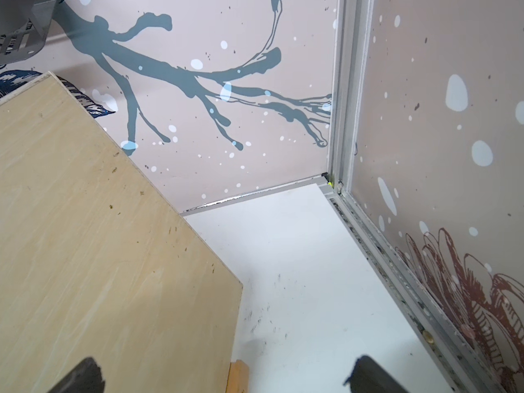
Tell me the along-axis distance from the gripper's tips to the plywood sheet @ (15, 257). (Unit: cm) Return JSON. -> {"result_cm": 7.6}
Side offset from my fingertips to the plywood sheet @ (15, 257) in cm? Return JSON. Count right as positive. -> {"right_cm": -12.9}
